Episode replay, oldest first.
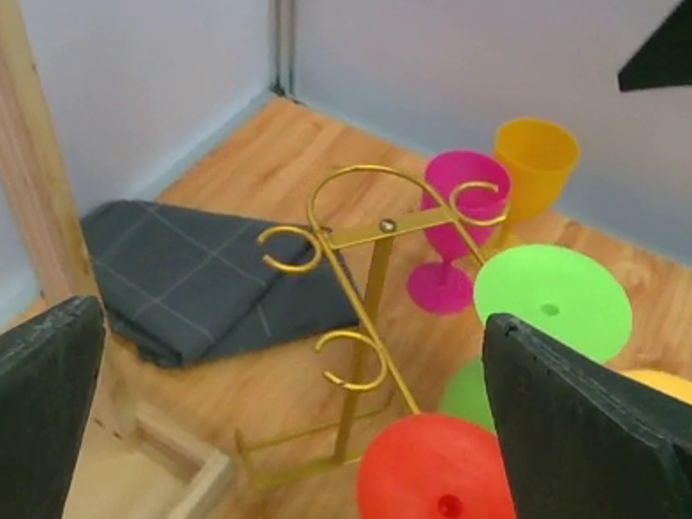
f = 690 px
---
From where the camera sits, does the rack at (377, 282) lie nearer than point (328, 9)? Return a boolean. true
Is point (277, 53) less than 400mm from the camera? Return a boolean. false
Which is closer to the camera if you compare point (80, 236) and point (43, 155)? point (43, 155)
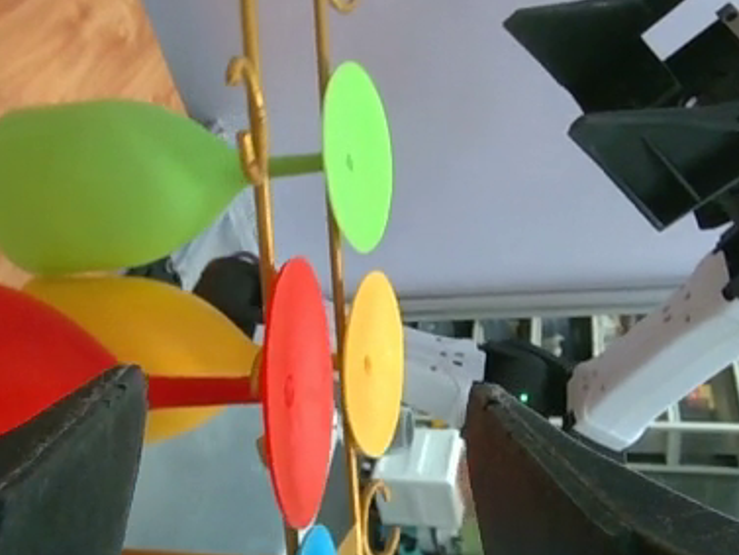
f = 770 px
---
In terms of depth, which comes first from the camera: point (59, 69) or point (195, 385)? point (195, 385)
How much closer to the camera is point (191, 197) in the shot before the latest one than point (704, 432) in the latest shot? 3418mm
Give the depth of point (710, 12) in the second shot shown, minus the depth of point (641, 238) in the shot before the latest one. -177mm
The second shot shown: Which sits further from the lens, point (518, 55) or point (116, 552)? point (518, 55)
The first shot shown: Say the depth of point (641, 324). 773mm
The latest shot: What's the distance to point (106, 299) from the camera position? 327mm
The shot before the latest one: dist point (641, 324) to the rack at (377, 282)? 472mm
